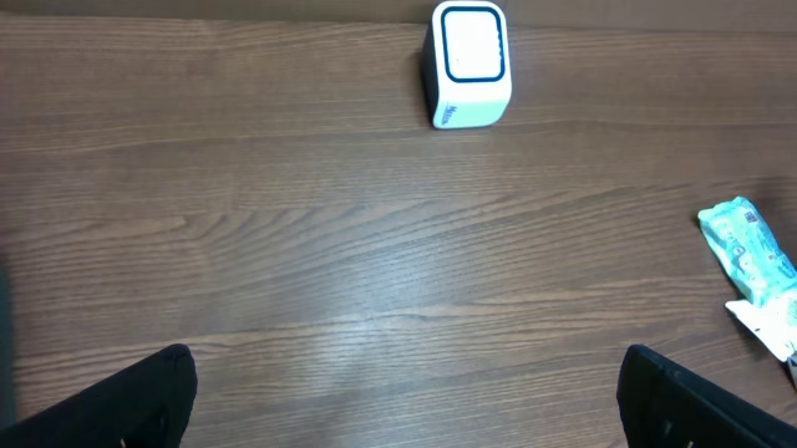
In image terms, is the white barcode scanner seen at (466,45) left of the end effector? (Y/N) N
Quick check: fingertips to the white barcode scanner seen at (466,45), along the approach axis, how far? 42.2 cm
Teleop question: on the wrist feed, do I drive up or down to aim at the white barcode scanner seen at (466,45)? up
